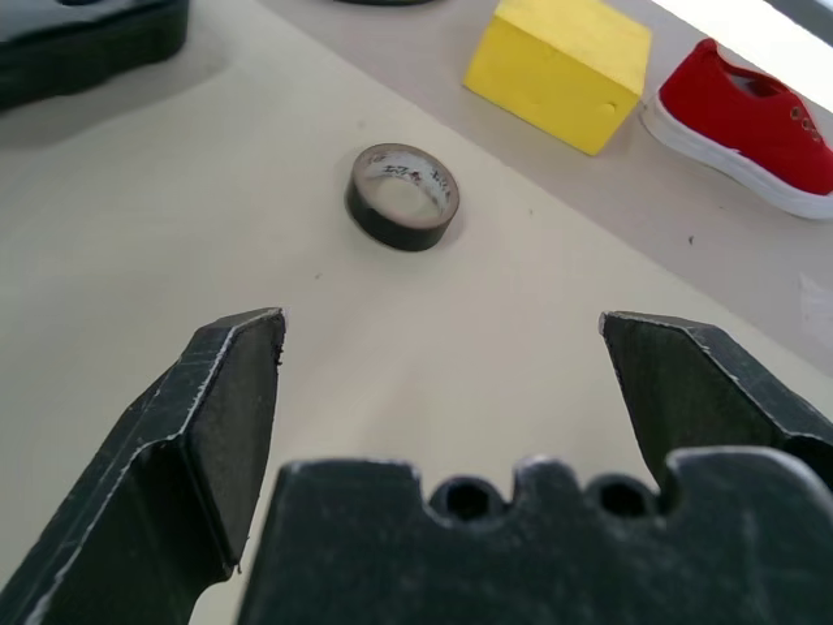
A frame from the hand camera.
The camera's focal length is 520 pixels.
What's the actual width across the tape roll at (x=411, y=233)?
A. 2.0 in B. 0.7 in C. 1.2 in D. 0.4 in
A.
